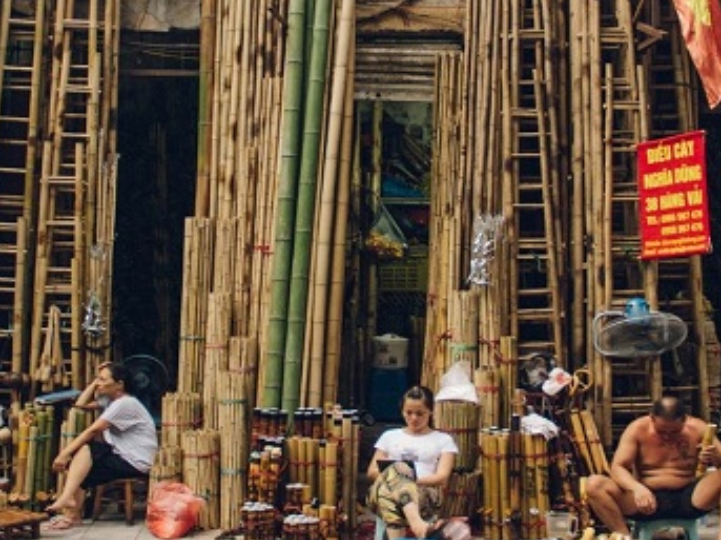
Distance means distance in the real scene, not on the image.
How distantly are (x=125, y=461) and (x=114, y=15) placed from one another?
3727 mm

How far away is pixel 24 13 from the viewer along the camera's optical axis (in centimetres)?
1064

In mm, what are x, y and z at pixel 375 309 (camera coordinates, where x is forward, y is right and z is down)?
(12035, 140, 381)

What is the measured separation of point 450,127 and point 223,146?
6.04 feet

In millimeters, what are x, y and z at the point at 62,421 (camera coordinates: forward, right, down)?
(9668, -2283, 1158)

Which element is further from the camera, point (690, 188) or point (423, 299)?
point (423, 299)

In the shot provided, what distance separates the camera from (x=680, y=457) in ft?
26.0

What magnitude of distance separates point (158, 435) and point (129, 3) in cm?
376

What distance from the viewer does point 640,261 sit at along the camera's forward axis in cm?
987

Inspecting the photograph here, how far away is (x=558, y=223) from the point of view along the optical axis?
9.94m

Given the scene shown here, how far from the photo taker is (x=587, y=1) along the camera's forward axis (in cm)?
1014

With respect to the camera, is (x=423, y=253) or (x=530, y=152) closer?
(x=530, y=152)

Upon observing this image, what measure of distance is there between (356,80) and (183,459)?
3.52 metres

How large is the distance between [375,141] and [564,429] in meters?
3.58

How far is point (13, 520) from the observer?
336 inches

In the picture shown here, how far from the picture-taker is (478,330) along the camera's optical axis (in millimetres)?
9497

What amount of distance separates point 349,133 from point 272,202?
828mm

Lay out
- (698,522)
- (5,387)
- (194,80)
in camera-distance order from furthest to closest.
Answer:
(194,80) → (5,387) → (698,522)

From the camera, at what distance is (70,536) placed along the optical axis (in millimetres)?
8806

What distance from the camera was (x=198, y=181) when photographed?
10305 millimetres

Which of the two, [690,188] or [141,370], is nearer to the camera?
[690,188]

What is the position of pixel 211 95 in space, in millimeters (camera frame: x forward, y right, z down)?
(10403, -1222, -1428)

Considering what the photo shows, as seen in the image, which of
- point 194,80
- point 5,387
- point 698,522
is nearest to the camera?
point 698,522
